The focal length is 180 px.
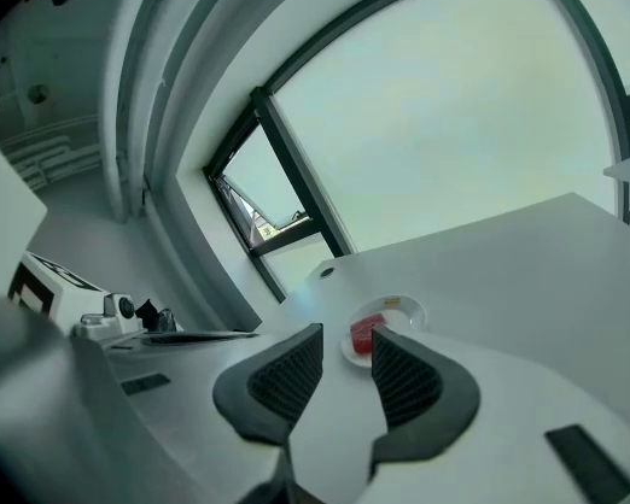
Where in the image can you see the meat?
(367, 333)

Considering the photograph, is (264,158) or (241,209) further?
(241,209)

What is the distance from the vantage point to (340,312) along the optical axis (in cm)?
40.7

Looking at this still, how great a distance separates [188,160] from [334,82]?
1.168 metres

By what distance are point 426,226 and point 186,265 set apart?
2.158m

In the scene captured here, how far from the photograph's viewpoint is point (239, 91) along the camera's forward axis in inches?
30.28

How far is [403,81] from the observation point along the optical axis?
519mm

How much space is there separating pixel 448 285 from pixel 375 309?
0.479 ft

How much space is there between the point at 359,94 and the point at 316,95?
0.764ft

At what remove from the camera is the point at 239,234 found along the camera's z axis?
155.6cm

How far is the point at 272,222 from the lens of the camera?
67.25 inches

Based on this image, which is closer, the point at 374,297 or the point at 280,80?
the point at 374,297

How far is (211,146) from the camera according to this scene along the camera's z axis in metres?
1.170

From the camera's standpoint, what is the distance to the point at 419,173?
68.9 cm

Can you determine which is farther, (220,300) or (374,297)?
(220,300)

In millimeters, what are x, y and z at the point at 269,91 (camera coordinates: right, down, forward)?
(-295, -908, 822)

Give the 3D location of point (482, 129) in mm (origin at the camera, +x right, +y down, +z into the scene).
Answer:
(660, -488, 449)

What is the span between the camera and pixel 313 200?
96.5 centimetres
